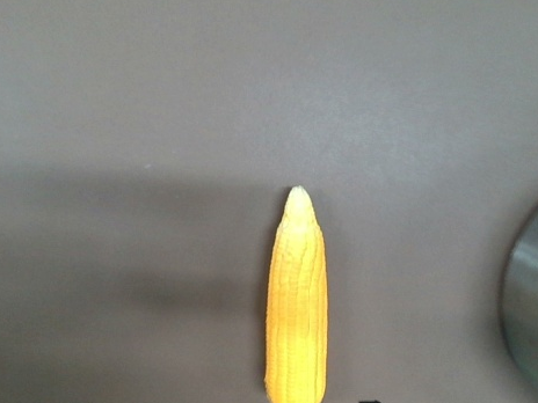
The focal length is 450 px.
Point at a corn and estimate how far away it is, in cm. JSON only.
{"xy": [297, 313], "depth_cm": 32.5}
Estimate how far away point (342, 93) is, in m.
0.342
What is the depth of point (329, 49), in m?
0.336
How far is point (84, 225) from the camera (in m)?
0.369
